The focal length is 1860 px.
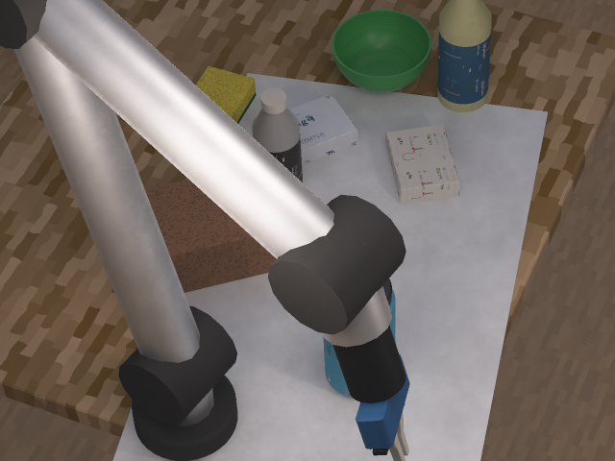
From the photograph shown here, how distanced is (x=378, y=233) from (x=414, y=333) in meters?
0.478

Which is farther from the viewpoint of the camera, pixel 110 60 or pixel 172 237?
pixel 172 237

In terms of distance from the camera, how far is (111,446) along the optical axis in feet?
10.048

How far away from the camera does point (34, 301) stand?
7.172 ft

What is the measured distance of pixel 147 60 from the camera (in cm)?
165.2

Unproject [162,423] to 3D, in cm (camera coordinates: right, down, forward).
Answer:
(-15.7, 20.9, 201.9)

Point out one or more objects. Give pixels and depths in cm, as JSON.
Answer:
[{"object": "bowl", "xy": [381, 49], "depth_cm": 242.9}]

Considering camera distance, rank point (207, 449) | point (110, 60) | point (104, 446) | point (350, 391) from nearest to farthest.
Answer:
point (110, 60)
point (350, 391)
point (207, 449)
point (104, 446)

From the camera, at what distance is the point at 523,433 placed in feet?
10.001

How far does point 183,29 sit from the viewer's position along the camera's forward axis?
97.82 inches

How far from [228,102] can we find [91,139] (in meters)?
0.609

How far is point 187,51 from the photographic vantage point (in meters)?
2.456

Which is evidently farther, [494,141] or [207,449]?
[494,141]

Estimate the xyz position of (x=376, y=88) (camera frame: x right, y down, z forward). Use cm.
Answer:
(8.7, -17.9, 235.0)

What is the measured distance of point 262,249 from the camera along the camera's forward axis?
216.4 cm

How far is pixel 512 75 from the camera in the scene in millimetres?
2404

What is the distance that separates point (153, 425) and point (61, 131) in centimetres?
41.5

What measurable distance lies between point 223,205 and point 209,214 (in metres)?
0.495
